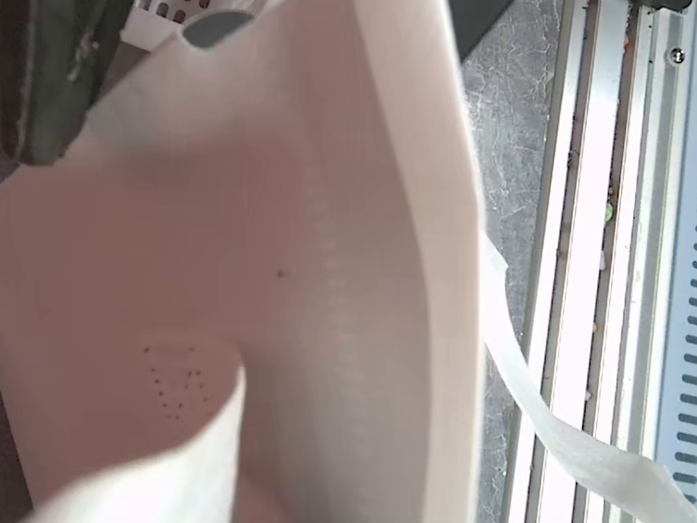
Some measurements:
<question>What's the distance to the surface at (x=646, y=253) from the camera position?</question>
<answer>That's 15.6 in.</answer>
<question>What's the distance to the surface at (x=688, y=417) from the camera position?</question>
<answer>That's 15.7 in.</answer>
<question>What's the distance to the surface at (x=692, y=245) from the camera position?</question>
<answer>That's 16.0 in.</answer>
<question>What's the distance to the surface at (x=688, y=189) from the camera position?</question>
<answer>That's 16.1 in.</answer>
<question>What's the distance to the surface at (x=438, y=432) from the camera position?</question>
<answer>That's 2.8 in.</answer>
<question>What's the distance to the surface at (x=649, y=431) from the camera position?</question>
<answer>That's 15.4 in.</answer>
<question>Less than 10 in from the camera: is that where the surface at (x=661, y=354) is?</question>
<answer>no</answer>
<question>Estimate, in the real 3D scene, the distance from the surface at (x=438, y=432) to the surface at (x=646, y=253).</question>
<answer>Best guess: 14.7 in.</answer>
